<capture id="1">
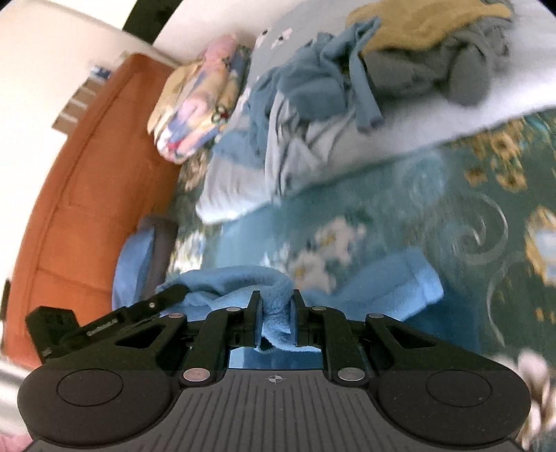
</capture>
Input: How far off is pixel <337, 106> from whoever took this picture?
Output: 15.8 inches
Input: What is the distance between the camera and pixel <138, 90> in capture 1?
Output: 45.2 inches
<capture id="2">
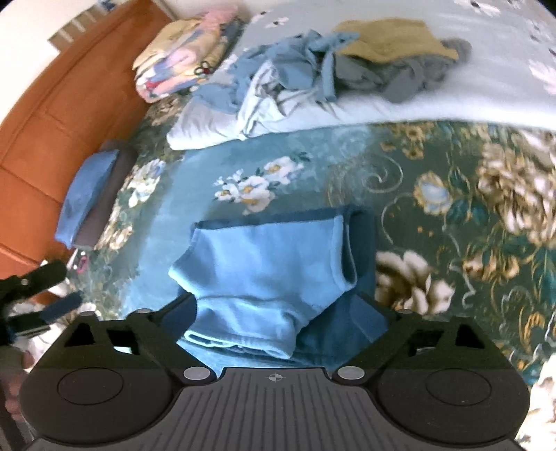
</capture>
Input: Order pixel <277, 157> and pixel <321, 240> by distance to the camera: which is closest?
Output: pixel <321, 240>
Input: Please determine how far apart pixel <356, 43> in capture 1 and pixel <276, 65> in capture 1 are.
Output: 20.4 inches
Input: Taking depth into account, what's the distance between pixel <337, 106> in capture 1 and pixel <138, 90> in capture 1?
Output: 50.0 inches
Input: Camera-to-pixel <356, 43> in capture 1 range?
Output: 14.6 inches
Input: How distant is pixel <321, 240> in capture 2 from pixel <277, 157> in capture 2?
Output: 10.8 inches
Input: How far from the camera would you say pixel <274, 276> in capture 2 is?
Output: 15.8 inches
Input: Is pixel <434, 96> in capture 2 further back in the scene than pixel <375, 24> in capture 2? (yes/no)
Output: no
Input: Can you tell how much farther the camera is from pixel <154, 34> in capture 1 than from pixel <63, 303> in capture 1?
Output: 22.7 inches
